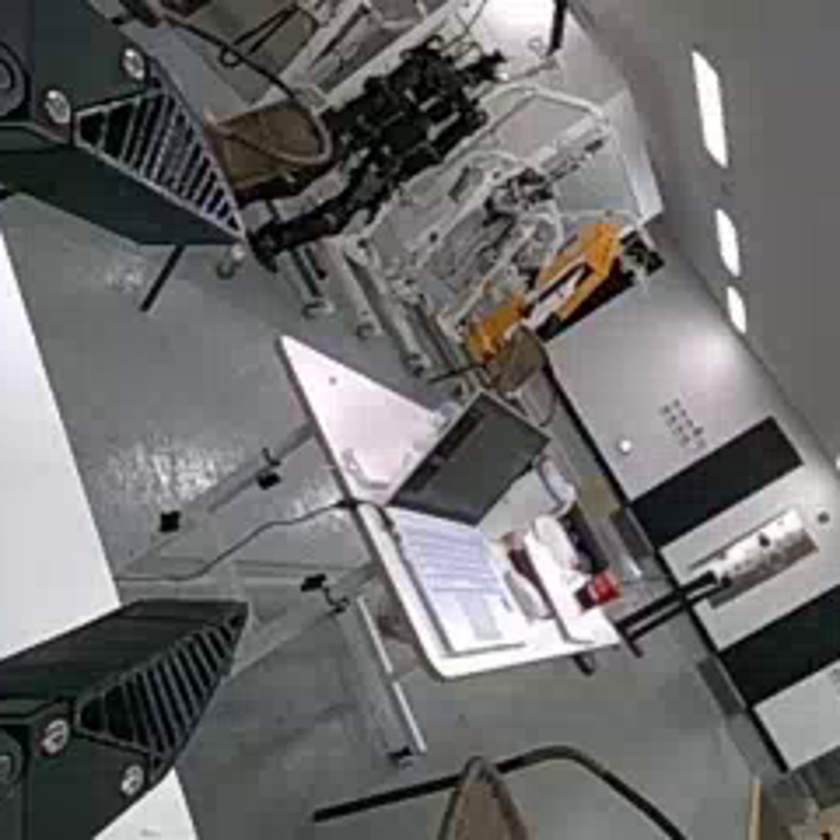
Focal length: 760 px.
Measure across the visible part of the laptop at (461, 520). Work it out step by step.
Physical size ≈ 36.3 cm
Edge pixels: (448, 648), (475, 401)
Size in pixels = √((475 - 448)² + (648 - 401)²) = 248 px
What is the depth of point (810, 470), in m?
8.22
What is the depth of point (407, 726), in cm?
213.5
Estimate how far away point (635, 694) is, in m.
5.18
